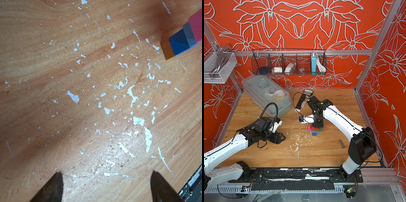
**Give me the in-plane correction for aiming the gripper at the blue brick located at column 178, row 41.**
right 12.2 cm, then up 8.0 cm

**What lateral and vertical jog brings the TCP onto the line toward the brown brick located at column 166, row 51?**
right 11.6 cm, then up 6.4 cm

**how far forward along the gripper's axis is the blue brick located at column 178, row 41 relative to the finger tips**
17.4 cm

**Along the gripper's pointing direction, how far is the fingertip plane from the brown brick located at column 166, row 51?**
19.7 cm

